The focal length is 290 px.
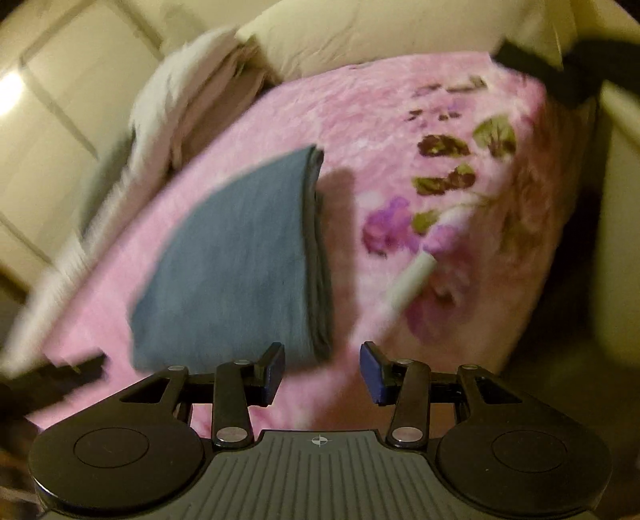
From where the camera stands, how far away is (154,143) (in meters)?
0.705

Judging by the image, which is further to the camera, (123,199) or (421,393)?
(123,199)

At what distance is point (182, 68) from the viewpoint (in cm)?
66.3

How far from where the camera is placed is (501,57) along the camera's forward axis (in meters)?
0.313

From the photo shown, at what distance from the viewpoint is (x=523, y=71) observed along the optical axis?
28.0 cm

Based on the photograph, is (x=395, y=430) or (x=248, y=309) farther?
(x=248, y=309)

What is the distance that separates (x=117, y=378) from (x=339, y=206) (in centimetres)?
39.0

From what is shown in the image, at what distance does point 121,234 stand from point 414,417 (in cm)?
91.8

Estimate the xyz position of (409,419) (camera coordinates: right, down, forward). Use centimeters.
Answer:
(2.3, 3.3, 6.1)

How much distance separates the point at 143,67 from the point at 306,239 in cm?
231.1

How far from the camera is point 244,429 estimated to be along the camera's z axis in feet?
0.193

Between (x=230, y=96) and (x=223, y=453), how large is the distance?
1.012m

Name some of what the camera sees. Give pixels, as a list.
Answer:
- white panelled door [52,120]
- blue garment [232,260]
- blanket [379,113]

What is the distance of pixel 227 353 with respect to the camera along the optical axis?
238 millimetres

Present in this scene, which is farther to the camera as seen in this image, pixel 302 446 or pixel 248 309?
pixel 248 309

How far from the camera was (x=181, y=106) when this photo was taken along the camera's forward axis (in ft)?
2.321

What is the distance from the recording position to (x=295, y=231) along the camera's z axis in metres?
0.266

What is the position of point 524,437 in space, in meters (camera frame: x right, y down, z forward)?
(0.046, 0.035, 0.046)
